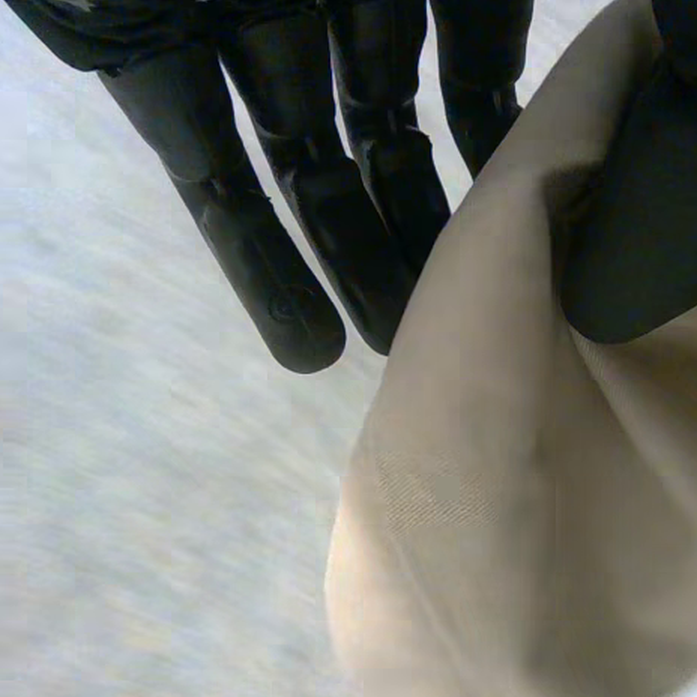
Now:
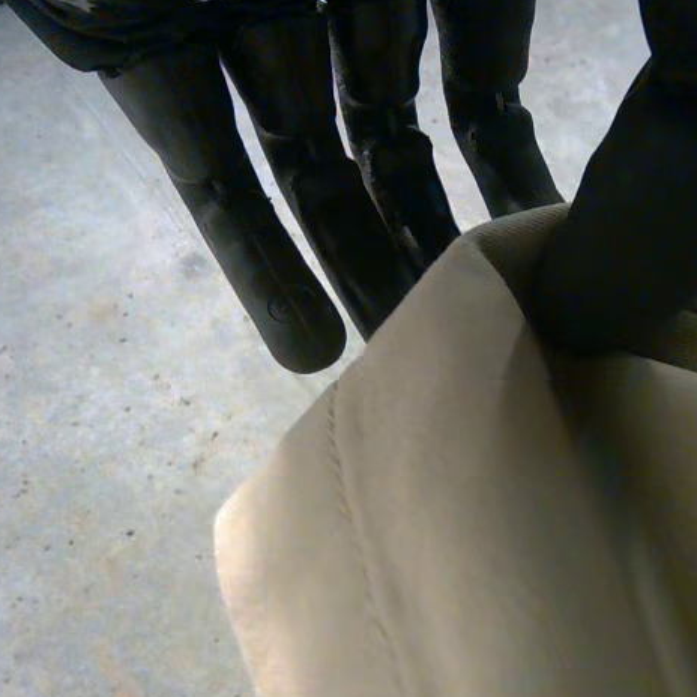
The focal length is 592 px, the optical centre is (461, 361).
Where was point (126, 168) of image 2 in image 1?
out of view
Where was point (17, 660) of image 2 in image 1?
out of view
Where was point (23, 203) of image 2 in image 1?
out of view
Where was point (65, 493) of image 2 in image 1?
out of view
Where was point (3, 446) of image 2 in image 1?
out of view
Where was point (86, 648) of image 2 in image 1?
out of view
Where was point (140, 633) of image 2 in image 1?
out of view
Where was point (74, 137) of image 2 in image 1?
out of view
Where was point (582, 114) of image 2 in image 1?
out of view
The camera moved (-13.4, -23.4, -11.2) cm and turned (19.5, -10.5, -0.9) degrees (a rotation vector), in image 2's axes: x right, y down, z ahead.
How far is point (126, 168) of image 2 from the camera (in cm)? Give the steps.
Same point in image 1: out of view, so can't triangulate
Depth by eye: about 87.9 cm
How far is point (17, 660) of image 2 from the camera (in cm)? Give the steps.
Same point in image 1: out of view, so can't triangulate
Depth by eye: about 59.7 cm
